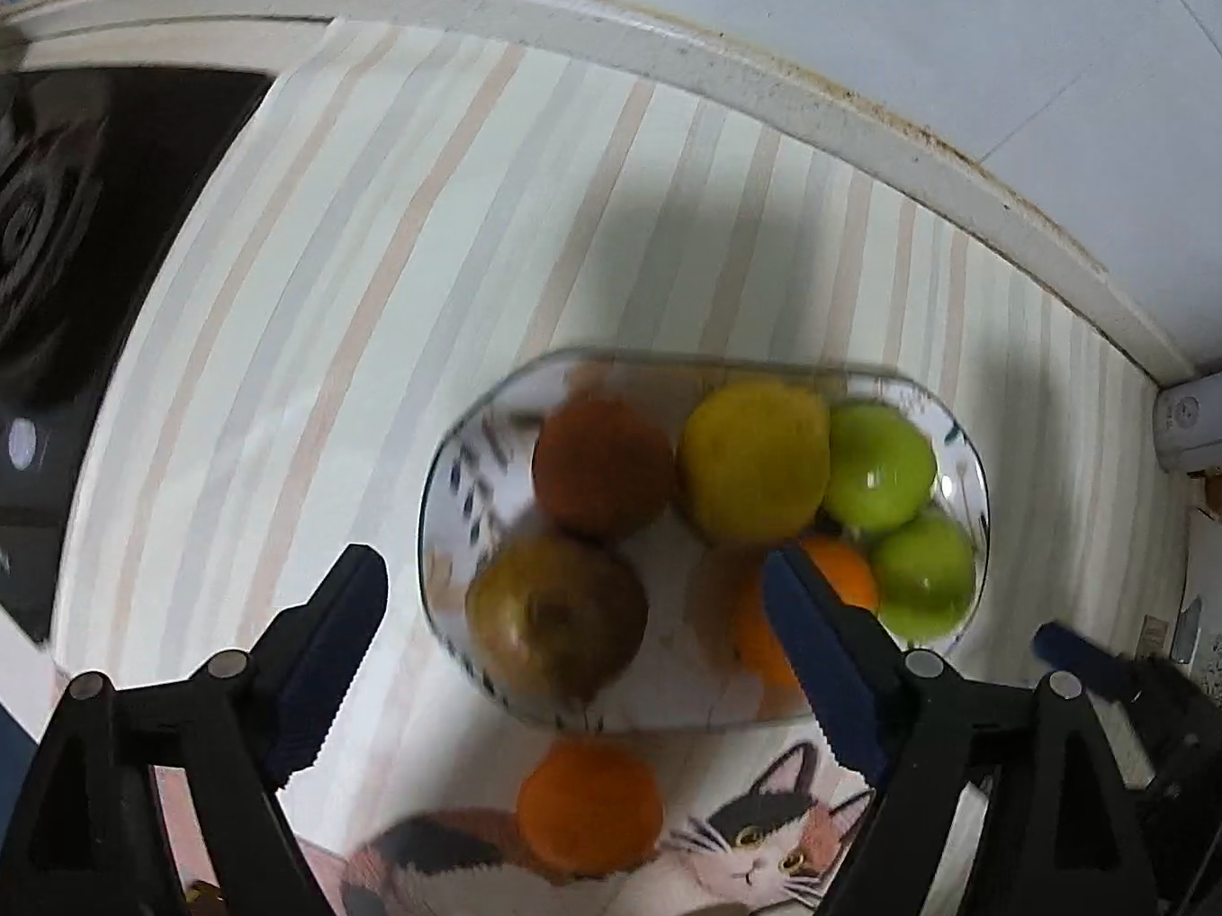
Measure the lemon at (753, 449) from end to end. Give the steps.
Physical size ≈ 6.1 cm
Edge pixels: (753, 380), (753, 542)
Size in pixels = 542 - 380 = 162 px
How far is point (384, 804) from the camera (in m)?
0.207
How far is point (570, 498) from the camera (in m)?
0.190
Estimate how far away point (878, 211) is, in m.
0.283
